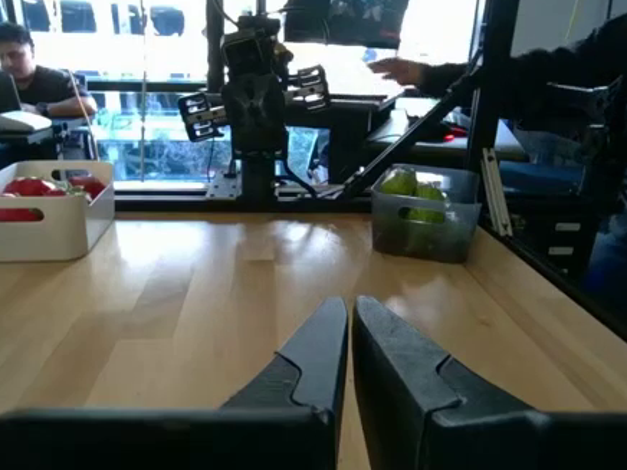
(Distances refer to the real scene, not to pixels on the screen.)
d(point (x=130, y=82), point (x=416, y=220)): 3283 mm.
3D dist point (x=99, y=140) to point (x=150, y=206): 2988 mm.
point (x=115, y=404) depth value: 337 mm.
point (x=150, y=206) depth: 764 mm.
